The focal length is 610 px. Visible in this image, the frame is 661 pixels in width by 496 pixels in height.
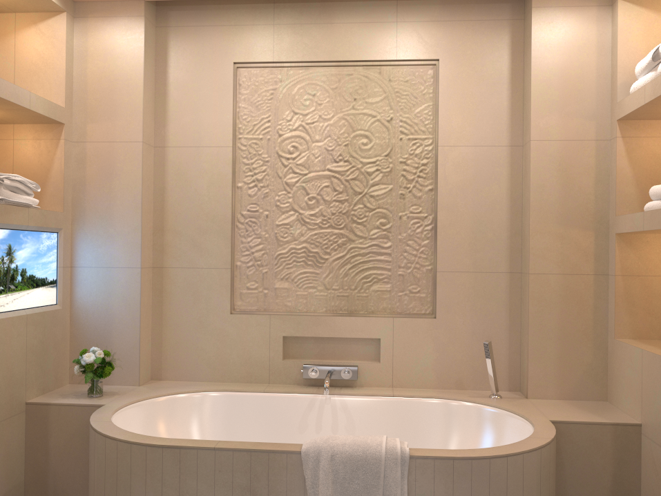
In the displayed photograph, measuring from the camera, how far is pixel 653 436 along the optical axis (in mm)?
2410

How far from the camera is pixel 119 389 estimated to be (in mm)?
3022

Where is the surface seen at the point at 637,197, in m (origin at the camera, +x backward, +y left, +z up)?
(-2.83, -1.42, 0.23)

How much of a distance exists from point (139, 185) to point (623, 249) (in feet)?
7.75

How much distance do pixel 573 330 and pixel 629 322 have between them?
0.24 m

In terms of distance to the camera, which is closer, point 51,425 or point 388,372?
point 51,425

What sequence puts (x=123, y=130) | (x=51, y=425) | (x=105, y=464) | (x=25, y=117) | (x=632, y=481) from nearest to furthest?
(x=105, y=464) → (x=632, y=481) → (x=51, y=425) → (x=25, y=117) → (x=123, y=130)

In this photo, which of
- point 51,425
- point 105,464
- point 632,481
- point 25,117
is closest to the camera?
point 105,464

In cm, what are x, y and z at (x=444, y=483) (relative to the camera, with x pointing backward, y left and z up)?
(-207, -39, -80)

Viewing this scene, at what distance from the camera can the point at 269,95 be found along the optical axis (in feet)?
10.6

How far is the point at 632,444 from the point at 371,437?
118 centimetres

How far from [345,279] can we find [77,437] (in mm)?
1461

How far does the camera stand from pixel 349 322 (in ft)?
10.4

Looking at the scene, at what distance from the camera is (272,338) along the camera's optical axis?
10.5 ft

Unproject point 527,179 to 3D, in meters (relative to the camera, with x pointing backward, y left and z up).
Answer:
(-3.00, -0.96, 0.33)

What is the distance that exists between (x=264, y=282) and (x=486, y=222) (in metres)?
1.18

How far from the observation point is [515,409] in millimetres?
2730

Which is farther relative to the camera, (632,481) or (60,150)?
(60,150)

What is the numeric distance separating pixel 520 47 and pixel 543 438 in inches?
75.3

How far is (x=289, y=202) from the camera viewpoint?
3218 millimetres

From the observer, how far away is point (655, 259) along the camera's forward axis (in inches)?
111

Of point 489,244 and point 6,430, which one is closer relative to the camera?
point 6,430

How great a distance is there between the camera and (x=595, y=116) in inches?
115
